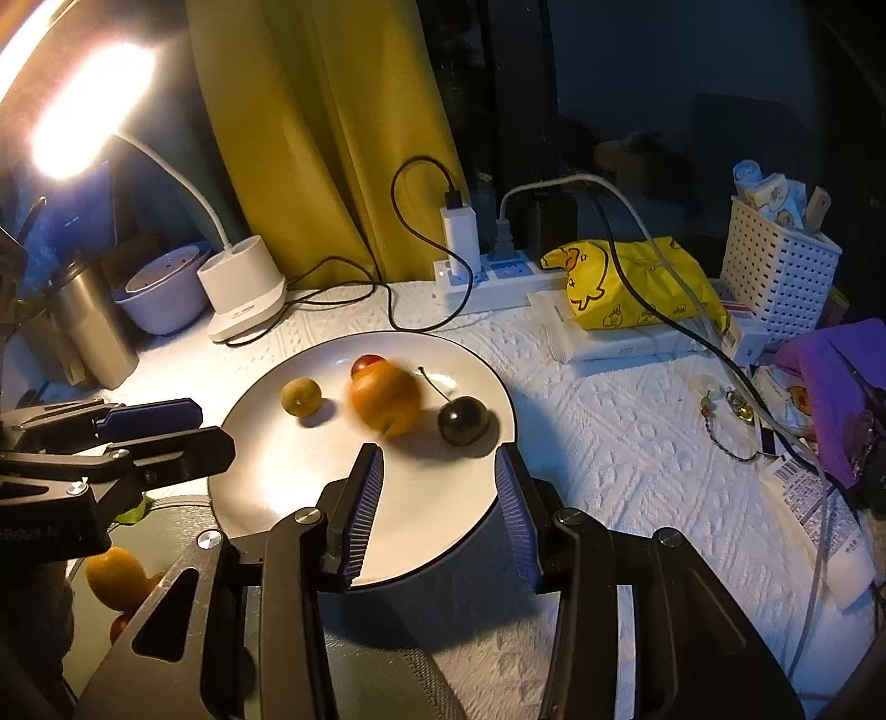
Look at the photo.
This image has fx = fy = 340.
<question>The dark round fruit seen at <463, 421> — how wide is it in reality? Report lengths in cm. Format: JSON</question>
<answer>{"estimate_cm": 2.8}</answer>
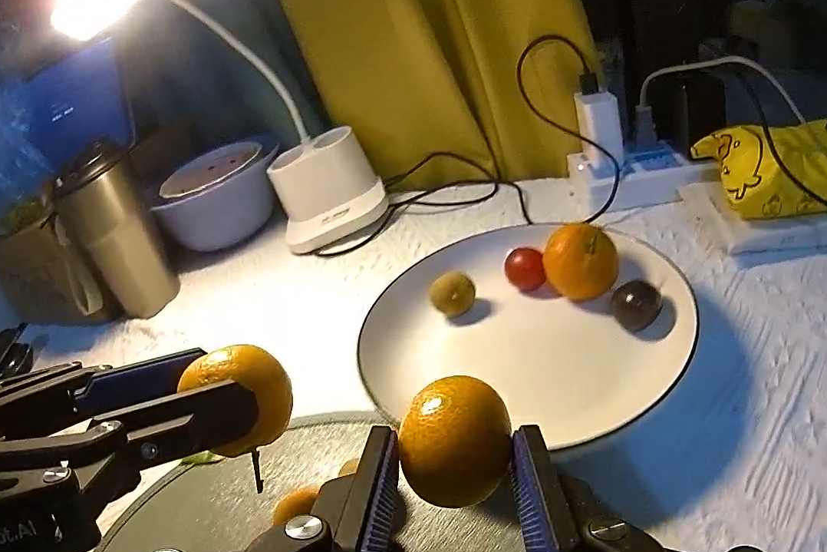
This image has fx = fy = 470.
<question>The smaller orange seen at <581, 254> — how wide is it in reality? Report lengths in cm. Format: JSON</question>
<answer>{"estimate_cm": 4.3}</answer>
